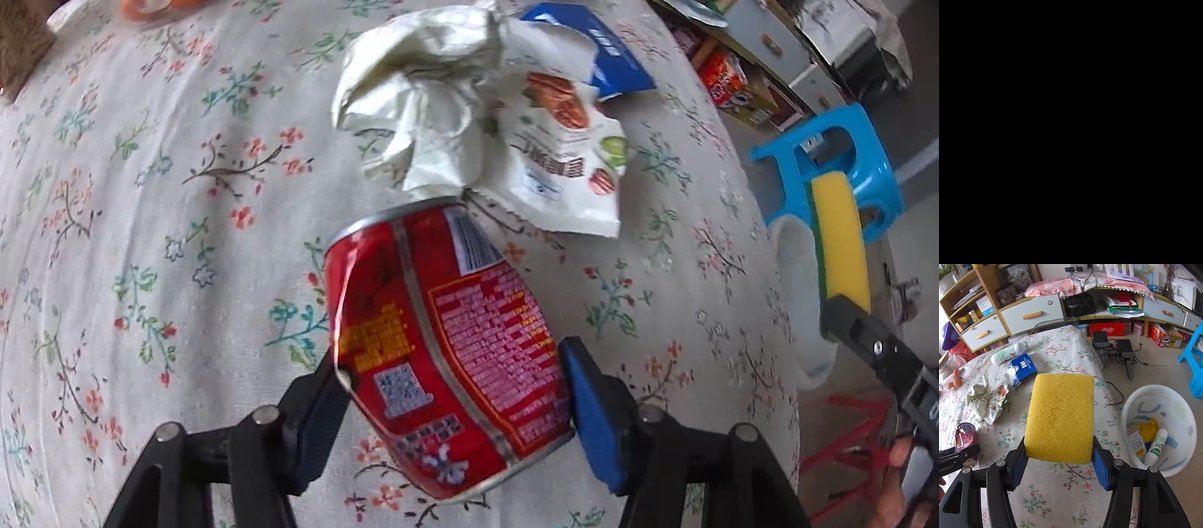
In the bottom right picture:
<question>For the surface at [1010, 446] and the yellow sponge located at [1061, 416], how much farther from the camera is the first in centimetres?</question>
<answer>8.5</answer>
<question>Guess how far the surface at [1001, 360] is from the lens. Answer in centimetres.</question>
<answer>31.1</answer>
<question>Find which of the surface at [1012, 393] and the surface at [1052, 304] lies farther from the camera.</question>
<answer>surface at [1052, 304]</answer>
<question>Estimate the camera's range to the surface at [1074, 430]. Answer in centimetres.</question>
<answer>9.9</answer>
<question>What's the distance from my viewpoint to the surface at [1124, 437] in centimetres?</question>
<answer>18.4</answer>
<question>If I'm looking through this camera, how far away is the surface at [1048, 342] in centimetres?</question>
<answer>34.1</answer>
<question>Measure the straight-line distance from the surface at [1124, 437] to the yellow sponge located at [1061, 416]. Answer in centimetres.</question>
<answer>13.6</answer>
